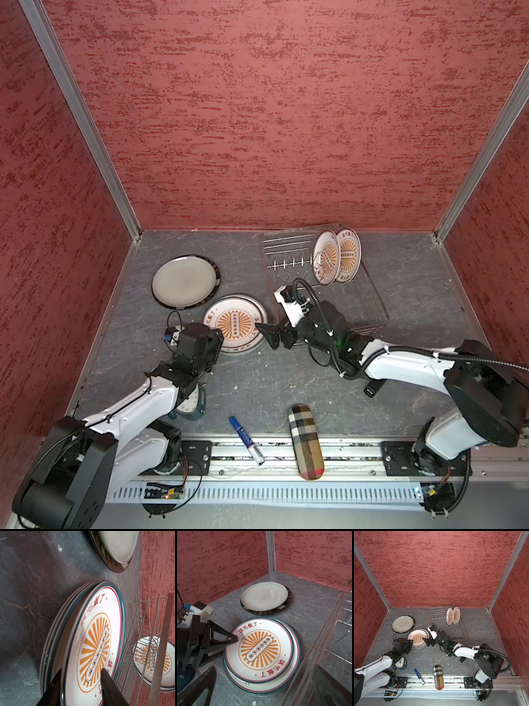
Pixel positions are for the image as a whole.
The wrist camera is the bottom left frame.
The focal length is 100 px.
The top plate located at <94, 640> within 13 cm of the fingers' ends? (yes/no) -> Yes
